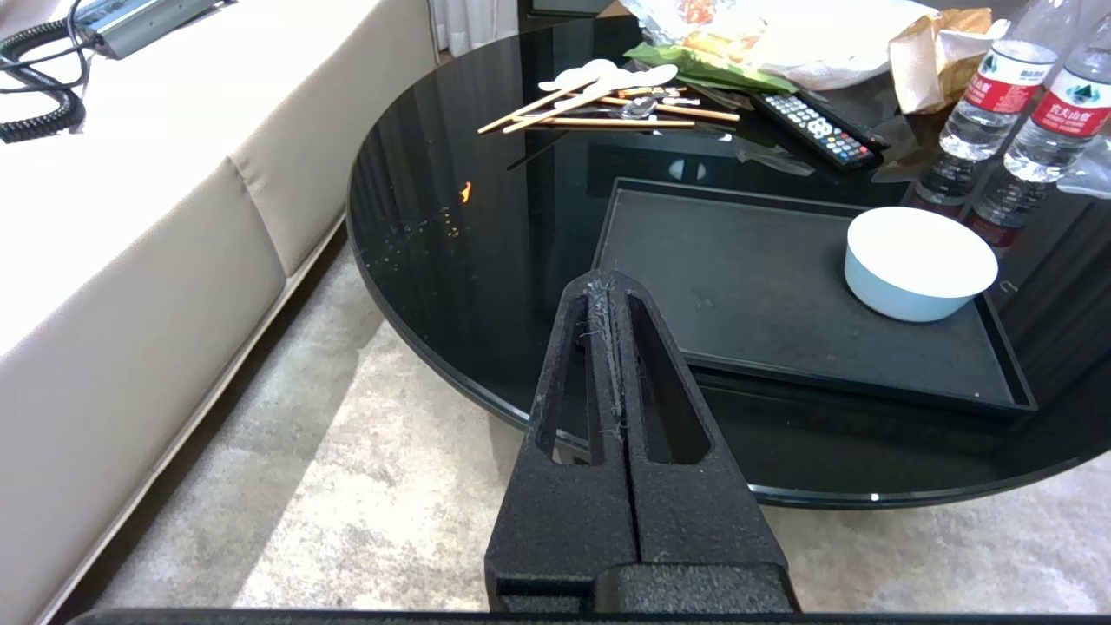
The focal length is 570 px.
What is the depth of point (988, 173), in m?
0.684
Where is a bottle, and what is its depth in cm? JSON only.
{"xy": [1020, 59], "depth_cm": 61.6}
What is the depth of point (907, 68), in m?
0.765
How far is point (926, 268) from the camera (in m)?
0.510
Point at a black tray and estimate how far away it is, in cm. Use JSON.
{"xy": [734, 254], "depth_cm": 57.0}
